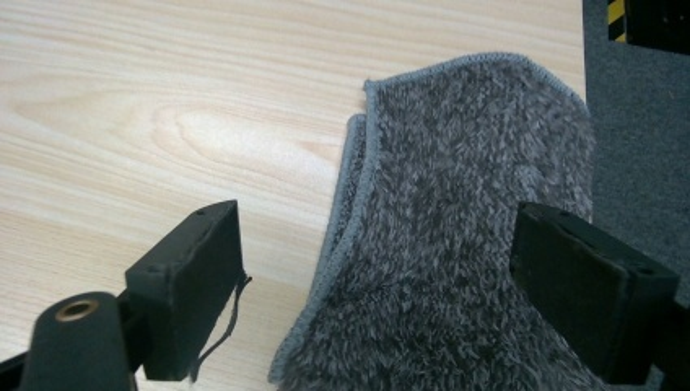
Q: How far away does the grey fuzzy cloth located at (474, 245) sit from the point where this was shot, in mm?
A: about 128 mm
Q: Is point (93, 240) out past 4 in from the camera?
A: yes
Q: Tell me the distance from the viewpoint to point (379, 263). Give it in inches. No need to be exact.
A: about 6 in
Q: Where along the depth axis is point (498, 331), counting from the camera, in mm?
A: about 113 mm
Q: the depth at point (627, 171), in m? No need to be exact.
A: about 1.01 m
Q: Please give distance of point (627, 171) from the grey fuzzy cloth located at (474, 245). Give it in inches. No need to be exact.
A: about 46 in
